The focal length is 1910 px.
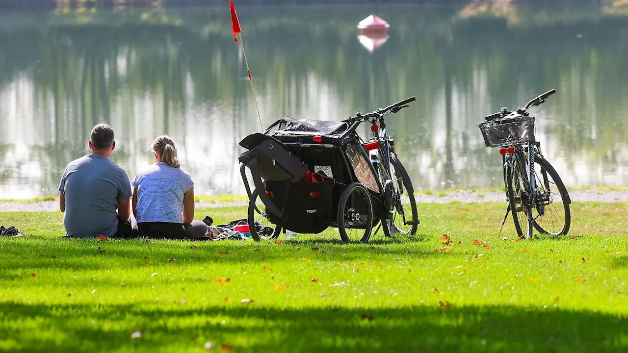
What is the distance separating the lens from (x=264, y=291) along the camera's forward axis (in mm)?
12031

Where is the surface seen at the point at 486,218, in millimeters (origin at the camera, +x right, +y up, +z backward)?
(2656, -652, -29312)

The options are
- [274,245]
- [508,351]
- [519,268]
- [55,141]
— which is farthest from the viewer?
[55,141]

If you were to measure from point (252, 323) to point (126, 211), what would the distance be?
8.91m

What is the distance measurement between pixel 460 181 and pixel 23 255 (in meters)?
26.9

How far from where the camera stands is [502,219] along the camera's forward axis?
28.6 meters

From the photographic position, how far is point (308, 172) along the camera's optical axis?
17906 mm

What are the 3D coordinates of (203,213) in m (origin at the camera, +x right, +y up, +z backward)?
(-1.77, -0.59, -30.58)

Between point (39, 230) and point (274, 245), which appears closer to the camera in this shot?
point (274, 245)

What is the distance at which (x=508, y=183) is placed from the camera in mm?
20000

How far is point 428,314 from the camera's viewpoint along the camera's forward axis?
33.8 feet

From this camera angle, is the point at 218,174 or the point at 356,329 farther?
the point at 218,174

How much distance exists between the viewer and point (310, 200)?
58.3 ft

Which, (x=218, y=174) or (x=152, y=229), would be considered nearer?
(x=152, y=229)

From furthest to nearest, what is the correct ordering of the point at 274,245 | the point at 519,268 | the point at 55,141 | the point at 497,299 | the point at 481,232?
the point at 55,141 > the point at 481,232 > the point at 274,245 > the point at 519,268 > the point at 497,299

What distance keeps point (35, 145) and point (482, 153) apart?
41.9 feet

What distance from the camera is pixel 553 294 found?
11906 mm

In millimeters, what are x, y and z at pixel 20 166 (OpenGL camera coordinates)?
(-7180, 246, -46750)

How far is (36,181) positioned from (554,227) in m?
22.0

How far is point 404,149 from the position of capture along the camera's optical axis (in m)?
49.6

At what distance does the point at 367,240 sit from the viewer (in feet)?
61.5

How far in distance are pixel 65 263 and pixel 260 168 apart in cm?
351

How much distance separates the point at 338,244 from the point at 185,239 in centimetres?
180
